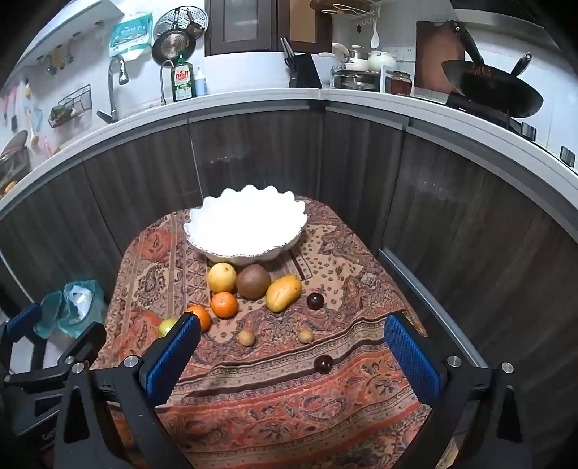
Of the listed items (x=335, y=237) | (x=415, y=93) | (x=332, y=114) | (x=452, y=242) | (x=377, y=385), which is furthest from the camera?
(x=415, y=93)

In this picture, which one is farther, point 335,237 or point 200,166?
point 200,166

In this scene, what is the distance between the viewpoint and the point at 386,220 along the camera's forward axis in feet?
1.760

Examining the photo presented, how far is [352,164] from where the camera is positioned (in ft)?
1.978

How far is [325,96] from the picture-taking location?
58.2 centimetres

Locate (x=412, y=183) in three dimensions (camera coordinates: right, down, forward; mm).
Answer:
(260, -140, 418)

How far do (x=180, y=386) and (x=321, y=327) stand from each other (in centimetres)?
24.6

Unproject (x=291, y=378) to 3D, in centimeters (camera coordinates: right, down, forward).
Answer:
(-0.1, 18.5, 27.8)

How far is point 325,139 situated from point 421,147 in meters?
0.410

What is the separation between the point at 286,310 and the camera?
1.226 ft

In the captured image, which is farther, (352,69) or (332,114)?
(352,69)

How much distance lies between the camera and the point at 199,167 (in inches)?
25.48

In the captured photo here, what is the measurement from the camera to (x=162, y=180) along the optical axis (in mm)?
617

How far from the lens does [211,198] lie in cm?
55.5

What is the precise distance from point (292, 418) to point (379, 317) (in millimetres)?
221

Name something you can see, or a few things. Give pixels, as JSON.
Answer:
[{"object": "green apple", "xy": [167, 327]}]

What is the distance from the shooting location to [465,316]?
1.129ft

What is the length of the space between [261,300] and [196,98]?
0.575m
